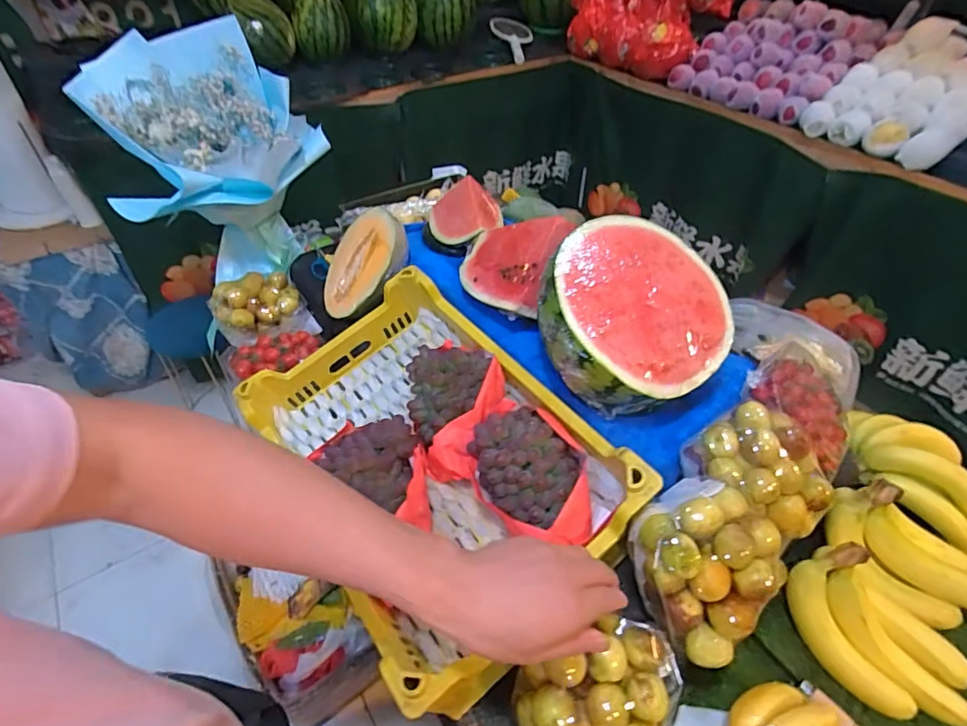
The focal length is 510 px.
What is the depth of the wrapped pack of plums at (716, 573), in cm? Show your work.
Opposite edges: (652, 502), (751, 634)
True span ≈ 15.6 cm
Span in pixels = √((751 − 652)² + (634 − 502)²) = 165 px
Depth = focal length × true span ÷ span in pixels = 510 × 15.6 ÷ 165 = 48.2 cm
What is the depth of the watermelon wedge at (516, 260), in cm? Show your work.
Opposite edges: (562, 215), (518, 315)
True span ≈ 15.2 cm
Span in pixels = √((562 − 518)² + (315 − 215)²) = 109 px
Depth = focal length × true span ÷ span in pixels = 510 × 15.2 ÷ 109 = 71.1 cm
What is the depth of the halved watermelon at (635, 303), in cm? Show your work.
Opposite edges: (628, 215), (628, 414)
True span ≈ 24.0 cm
Span in pixels = 414 − 215 = 199 px
Depth = focal length × true span ÷ span in pixels = 510 × 24.0 ÷ 199 = 61.5 cm
